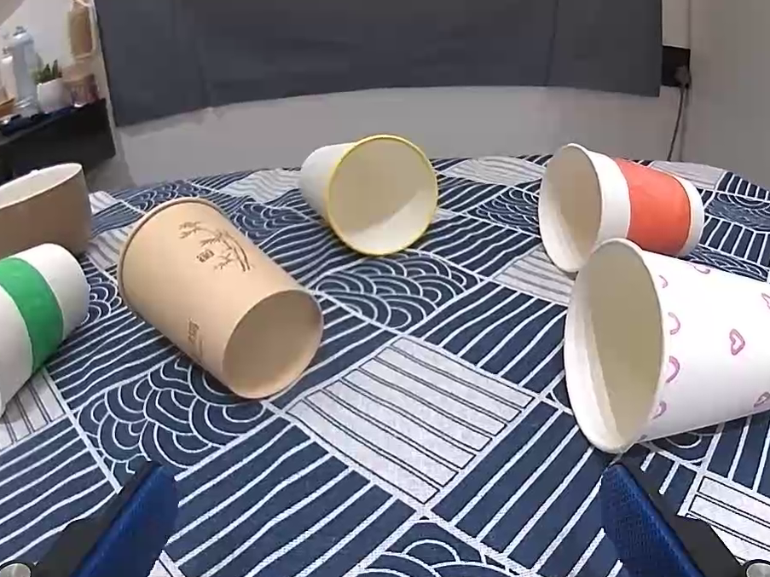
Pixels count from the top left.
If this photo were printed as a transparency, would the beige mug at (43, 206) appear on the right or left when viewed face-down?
Right.
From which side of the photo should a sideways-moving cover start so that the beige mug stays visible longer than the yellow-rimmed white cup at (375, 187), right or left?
Right.
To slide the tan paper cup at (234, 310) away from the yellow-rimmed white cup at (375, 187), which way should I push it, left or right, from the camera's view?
Left.
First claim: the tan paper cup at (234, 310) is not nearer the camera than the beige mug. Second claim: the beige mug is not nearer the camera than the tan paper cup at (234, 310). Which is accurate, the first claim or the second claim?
The second claim.
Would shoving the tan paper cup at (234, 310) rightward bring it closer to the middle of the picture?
Yes.
